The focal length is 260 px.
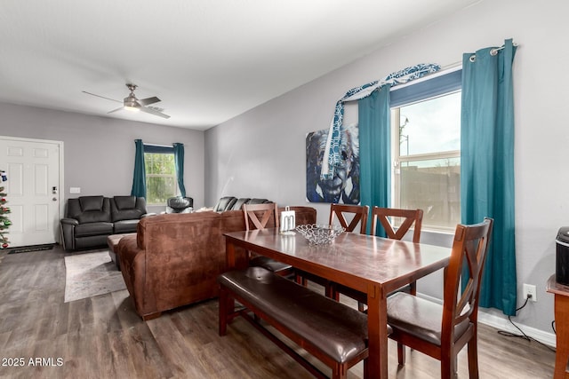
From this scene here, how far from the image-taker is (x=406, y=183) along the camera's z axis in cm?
285

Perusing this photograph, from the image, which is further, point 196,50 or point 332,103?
point 332,103

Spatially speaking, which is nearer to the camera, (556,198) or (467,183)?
(556,198)

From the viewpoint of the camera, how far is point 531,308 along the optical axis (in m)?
1.96

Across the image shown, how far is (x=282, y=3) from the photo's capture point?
222 centimetres

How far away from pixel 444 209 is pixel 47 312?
12.4 feet

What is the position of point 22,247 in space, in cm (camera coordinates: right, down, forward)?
(-483, 107, 487)

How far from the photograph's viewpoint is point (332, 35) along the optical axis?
2.71 meters

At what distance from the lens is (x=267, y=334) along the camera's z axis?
168 cm

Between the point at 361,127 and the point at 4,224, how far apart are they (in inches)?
223

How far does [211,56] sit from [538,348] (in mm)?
3992

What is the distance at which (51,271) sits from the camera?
3570 millimetres

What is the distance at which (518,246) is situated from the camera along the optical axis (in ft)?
6.60

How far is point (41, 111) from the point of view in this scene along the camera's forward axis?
5.07 m

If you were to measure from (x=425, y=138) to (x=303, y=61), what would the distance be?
5.61 ft

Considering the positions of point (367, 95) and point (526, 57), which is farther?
point (367, 95)

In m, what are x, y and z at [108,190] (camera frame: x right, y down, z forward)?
(-3.85, 0.02, 5.79)

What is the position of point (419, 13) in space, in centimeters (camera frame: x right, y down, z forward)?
(121, -158, 237)

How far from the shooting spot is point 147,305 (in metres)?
2.25

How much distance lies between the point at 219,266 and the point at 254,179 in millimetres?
2775

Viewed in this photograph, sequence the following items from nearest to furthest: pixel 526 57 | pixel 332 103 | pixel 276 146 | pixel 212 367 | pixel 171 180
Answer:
pixel 212 367 < pixel 526 57 < pixel 332 103 < pixel 276 146 < pixel 171 180

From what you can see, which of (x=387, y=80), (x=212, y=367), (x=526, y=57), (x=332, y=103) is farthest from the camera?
(x=332, y=103)

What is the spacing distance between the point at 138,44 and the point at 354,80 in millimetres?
2480
